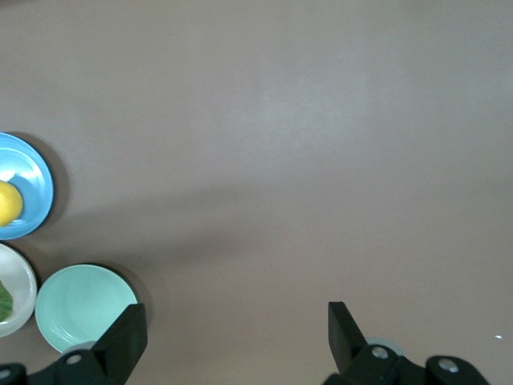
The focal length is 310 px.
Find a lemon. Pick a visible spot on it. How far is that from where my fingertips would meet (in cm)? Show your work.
Where the fingertips would meet: pixel (238, 306), depth ≈ 16.4 cm
Lemon: pixel (11, 202), depth ≈ 54.7 cm
Forward = object depth − fingertip depth = 54.7 − 16.4 = 38.3 cm
Right of the fingertips ≈ -42.9 cm
Down from the fingertips ≈ -4.4 cm
Distance = √(forward² + right² + down²) = √(38.3² + (-42.9)² + (-4.4)²) = 57.7 cm
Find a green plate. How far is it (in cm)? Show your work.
Location: (82, 298)
Edges: (43, 336), (112, 272)
Size in the image = √((112 − 43)² + (336 − 272)²) = 94 px
True size ≈ 18.7 cm
Depth = focal length × true size ÷ size in the image = 310 × 18.7 ÷ 94 = 61.7 cm
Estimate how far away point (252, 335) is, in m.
0.643
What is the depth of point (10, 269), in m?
0.598
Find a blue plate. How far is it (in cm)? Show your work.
Location: (24, 168)
Edges: (26, 143), (26, 233)
Size in the image = 233 − 143 = 90 px
True size ≈ 17.1 cm
Depth = focal length × true size ÷ size in the image = 310 × 17.1 ÷ 90 = 58.9 cm
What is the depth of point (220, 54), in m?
0.556
